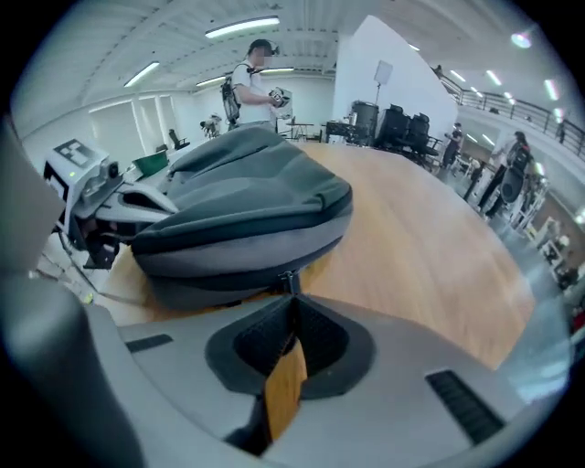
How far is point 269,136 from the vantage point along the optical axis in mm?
280

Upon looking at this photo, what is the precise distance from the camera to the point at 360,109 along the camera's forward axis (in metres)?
2.224

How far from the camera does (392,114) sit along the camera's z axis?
81.89 inches

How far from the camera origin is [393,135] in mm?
2337

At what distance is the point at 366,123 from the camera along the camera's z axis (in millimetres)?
2367

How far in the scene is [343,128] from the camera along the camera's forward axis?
4.520 ft
